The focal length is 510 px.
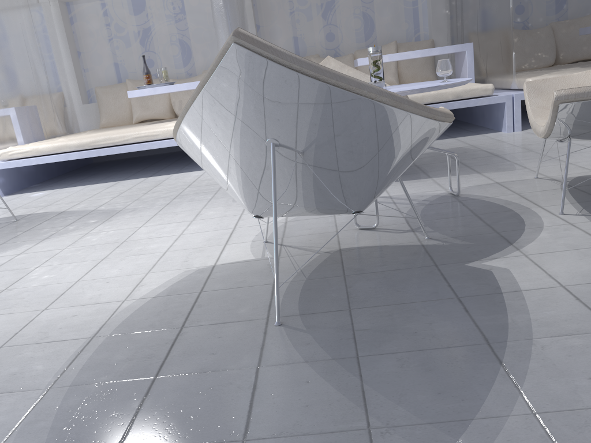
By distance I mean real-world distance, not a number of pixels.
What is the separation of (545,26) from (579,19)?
37 cm

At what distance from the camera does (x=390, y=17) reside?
235 inches

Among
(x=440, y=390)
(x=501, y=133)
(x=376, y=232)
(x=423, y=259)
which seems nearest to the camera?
(x=440, y=390)

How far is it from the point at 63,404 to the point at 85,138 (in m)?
3.57

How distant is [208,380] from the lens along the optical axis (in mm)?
1150

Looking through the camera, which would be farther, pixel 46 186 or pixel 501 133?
pixel 46 186

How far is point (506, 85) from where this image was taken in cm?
426

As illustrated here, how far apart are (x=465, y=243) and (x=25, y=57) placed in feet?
16.7

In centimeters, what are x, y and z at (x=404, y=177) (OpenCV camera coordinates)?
(63, -25, 298)

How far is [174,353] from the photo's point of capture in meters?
1.29

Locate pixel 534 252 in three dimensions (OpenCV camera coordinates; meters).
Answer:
(0.76, 0.10, 1.62)

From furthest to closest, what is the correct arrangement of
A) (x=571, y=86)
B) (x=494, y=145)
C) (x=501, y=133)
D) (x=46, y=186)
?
(x=46, y=186)
(x=501, y=133)
(x=494, y=145)
(x=571, y=86)

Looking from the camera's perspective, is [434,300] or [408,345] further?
[434,300]

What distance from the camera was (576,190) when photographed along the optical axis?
2244 millimetres

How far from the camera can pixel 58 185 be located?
4.71 metres

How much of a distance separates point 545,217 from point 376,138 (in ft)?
3.13

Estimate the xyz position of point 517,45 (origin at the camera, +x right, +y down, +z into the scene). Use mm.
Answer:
(2451, -1947, 5652)

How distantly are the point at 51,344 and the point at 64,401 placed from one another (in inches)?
13.7

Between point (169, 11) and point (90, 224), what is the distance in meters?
4.03

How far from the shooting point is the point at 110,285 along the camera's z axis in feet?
6.10

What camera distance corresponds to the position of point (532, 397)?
0.95 metres

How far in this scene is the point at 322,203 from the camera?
1531mm
